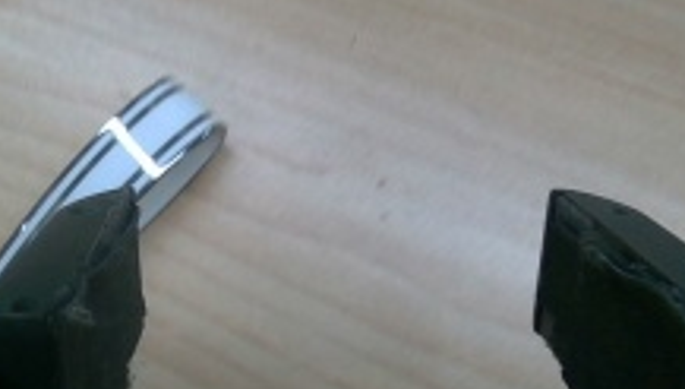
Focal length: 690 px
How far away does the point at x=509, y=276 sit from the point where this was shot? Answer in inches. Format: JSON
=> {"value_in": 6.4}
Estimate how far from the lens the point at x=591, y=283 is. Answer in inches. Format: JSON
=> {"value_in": 3.5}
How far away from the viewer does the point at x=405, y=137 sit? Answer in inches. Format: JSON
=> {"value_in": 6.6}
